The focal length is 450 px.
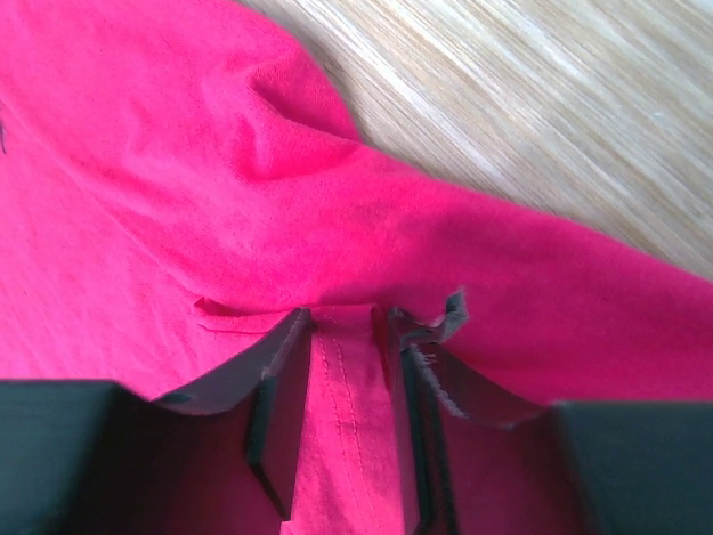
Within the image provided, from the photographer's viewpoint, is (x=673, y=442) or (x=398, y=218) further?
(x=398, y=218)

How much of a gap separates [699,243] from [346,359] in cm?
10.6

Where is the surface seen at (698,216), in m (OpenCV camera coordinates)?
(0.087, -0.013, 0.112)

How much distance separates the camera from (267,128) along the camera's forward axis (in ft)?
0.470

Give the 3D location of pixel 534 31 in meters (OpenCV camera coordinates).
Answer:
(0.050, -0.066, 0.124)

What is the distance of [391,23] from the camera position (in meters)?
0.141

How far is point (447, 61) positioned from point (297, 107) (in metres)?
0.050

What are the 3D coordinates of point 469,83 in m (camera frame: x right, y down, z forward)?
(0.034, -0.055, 0.133)

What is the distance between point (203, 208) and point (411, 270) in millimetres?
87

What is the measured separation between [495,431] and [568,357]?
9.5cm

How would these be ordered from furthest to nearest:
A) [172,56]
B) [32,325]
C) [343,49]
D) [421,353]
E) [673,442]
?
1. [32,325]
2. [172,56]
3. [343,49]
4. [421,353]
5. [673,442]

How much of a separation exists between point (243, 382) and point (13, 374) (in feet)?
0.899

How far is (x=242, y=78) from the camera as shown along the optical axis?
148 millimetres

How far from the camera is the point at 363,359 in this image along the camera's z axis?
0.150 m

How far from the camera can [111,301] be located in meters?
0.219

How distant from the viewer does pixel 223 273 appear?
17.2cm

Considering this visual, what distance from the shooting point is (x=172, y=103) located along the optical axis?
17.4 centimetres

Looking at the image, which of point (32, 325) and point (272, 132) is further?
point (32, 325)

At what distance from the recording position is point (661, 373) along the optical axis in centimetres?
11.7

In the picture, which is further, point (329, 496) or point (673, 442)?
point (329, 496)

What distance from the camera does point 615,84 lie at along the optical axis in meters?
0.117

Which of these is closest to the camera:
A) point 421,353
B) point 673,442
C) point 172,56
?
point 673,442

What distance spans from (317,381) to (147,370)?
104mm
